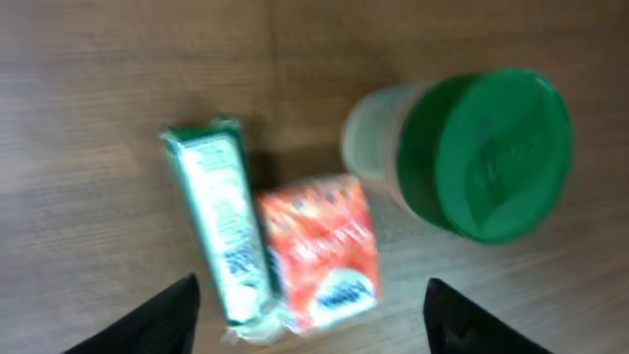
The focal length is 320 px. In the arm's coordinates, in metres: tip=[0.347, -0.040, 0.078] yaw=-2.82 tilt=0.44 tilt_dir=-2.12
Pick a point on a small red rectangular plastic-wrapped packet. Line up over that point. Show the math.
Small red rectangular plastic-wrapped packet: at (319, 250)
Spot straight below the gripper: (272, 236)
Error right in the image ~ 0.023 m
Error up in the image ~ -0.009 m
Image right, in the arm's axes = (cos(yaw), sin(yaw)) = (cos(-2.82), sin(-2.82)) = (-0.949, -0.316)
Image up, in the arm's axes = (-sin(yaw), cos(yaw)) = (0.316, -0.949)
Move = error right * image right + error up * image up = 0.023 * (-0.949, -0.316) + (-0.009) * (0.316, -0.949) = (-0.025, 0.001) m
Target = tip + move = (0.347, -0.040) + (-0.025, 0.001) = (0.322, -0.039) m
Length of the move = sqrt((-0.025)**2 + 0.001**2) = 0.025 m
Lined up before the move (within 0.02 m)? 0.025 >= 0.02, so no
